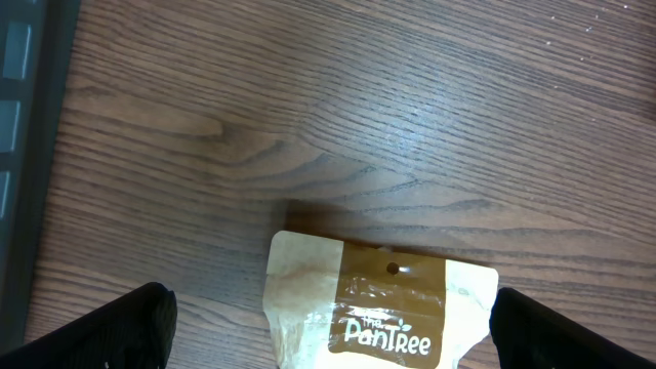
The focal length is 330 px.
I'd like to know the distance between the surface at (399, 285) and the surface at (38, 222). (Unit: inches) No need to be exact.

Straight line: 9 in.

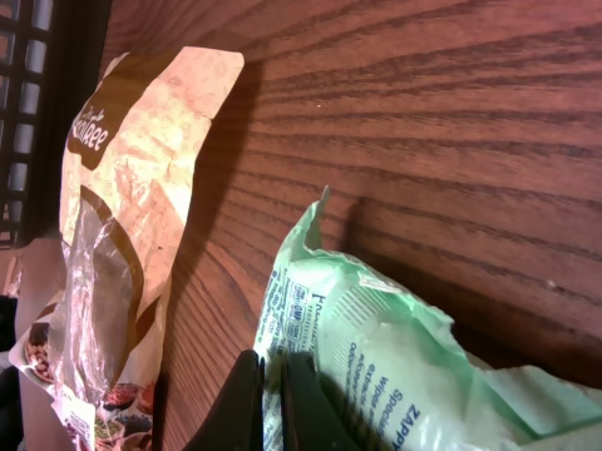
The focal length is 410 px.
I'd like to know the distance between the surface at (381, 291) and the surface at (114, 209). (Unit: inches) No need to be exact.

Straight line: 5 in.

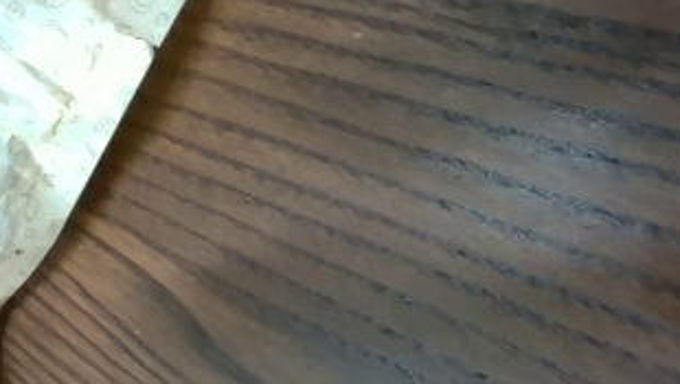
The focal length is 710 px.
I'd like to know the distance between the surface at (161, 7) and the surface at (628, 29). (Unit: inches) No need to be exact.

Straight line: 3 in.

